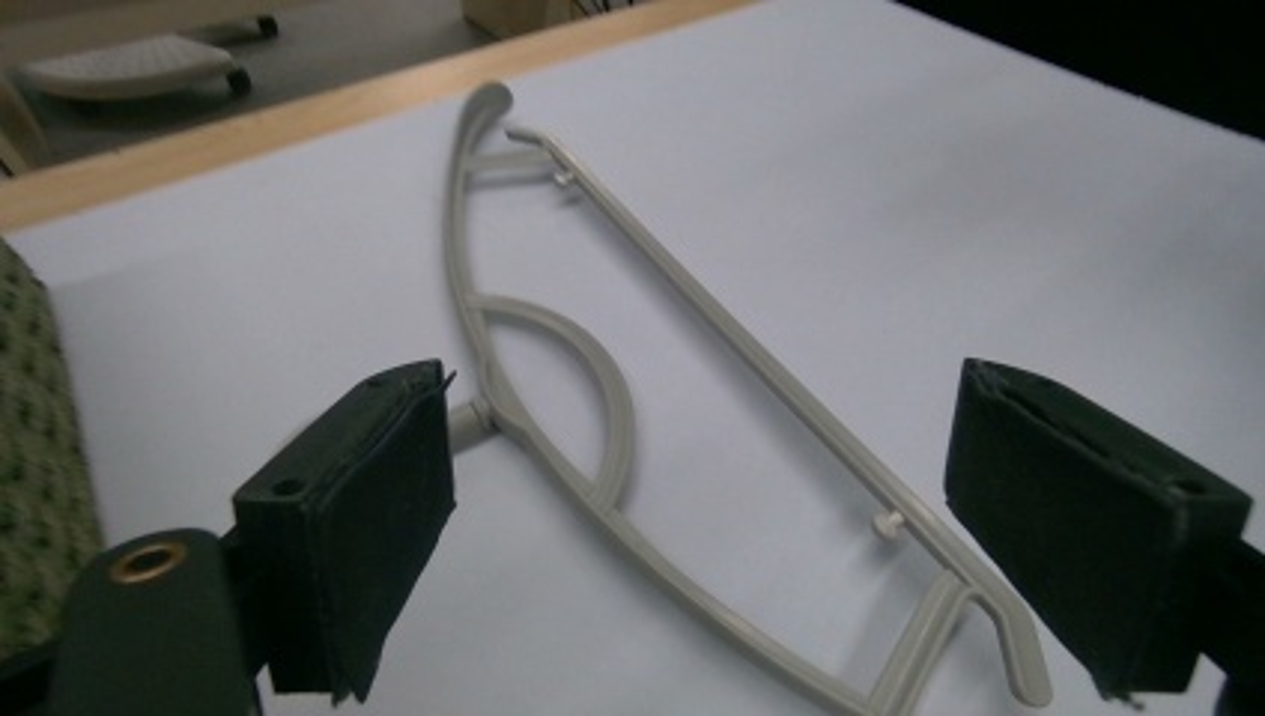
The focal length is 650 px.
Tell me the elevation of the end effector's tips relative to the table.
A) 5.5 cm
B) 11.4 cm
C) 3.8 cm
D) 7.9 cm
B)
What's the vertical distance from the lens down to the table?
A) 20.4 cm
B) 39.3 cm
A)
